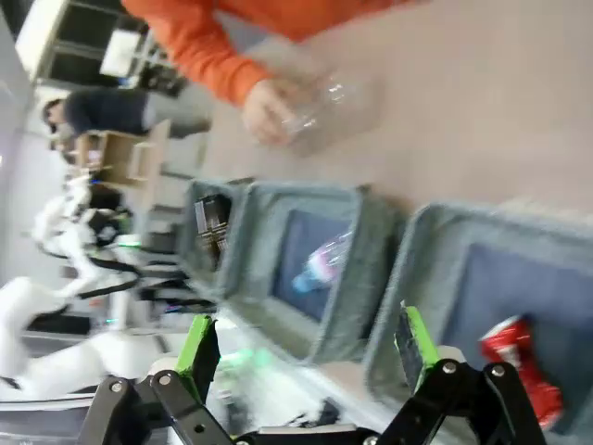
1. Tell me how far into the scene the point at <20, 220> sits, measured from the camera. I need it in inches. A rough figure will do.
Roughly 153 in.
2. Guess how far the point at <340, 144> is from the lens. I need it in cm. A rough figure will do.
It's 54 cm away.
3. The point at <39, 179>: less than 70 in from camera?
no
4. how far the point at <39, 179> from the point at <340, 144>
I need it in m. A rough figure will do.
Somewhere around 5.32 m.
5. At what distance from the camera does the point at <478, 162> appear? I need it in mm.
About 351 mm.
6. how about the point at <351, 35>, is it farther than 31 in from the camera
no
